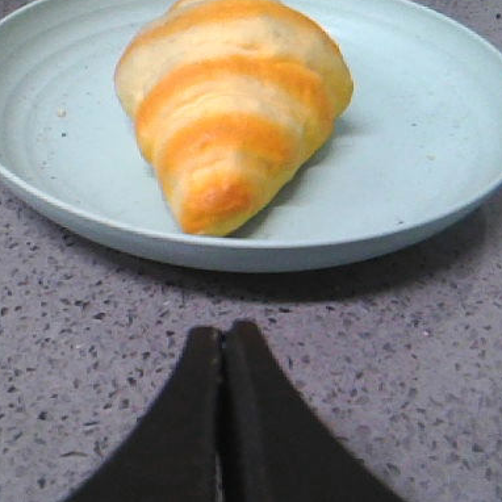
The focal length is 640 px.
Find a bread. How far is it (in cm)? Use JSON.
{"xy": [233, 99], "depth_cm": 19.6}
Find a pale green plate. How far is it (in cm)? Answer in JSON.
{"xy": [436, 178], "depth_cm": 22.2}
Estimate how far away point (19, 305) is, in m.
0.175
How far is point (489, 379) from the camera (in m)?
0.161
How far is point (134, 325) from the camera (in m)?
0.171
